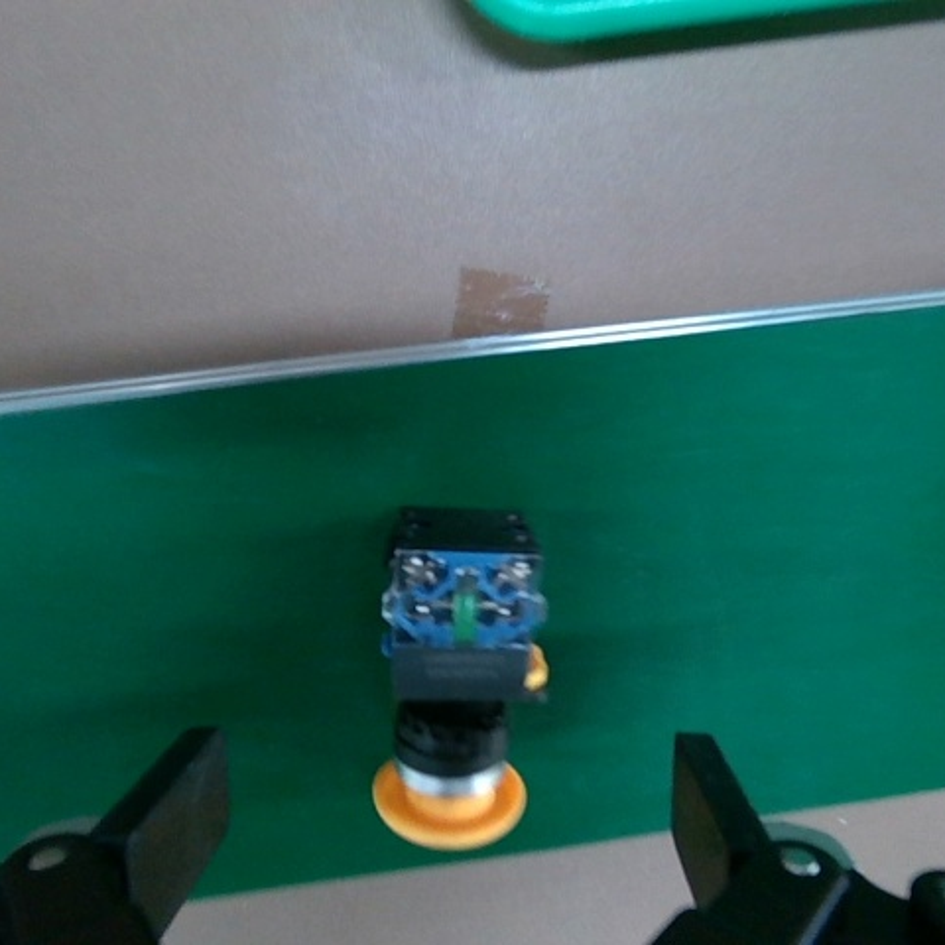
Operator: After a quarter turn clockwise, is the belt at (818, 512) below or above the yellow-capped button at (461, 680)?
Robot: below
Operator: If the belt at (818, 512) gets towed away from the middle of the image, which side goes last, right or left?
Robot: left
